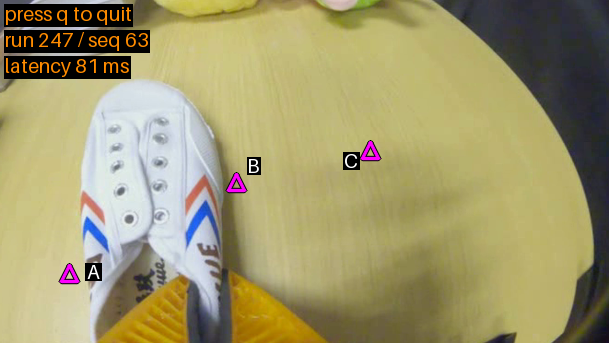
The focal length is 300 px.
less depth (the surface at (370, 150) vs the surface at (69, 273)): surface at (69, 273)
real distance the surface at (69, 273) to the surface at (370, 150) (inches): 9.8
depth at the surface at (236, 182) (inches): 8.3
